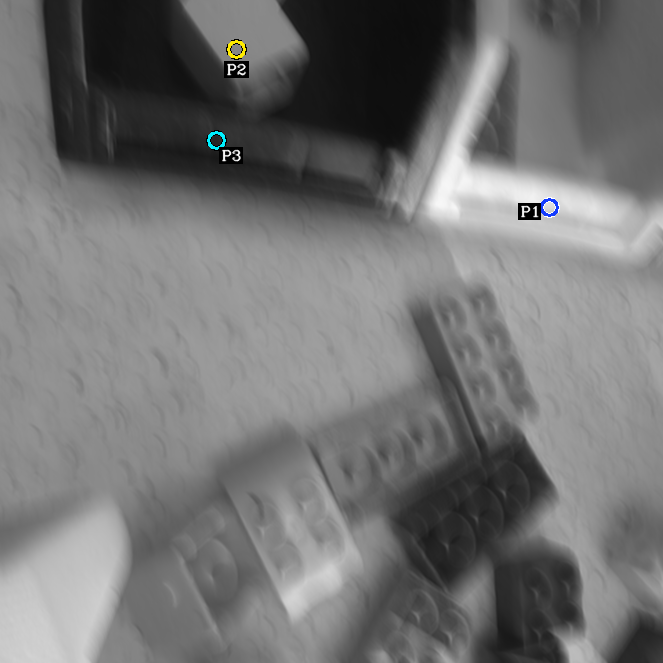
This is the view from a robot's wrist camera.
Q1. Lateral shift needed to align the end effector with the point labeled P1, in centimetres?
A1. 6.5 to the right

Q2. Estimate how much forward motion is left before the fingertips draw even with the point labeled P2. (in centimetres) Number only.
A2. 14.3

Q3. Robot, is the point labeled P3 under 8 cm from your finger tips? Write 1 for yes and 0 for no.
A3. 0

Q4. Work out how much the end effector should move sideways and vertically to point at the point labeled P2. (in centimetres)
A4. 5.5 to the left, 7.6 up

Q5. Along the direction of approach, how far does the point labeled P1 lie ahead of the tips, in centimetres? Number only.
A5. 15.4

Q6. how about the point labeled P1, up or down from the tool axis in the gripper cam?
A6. up

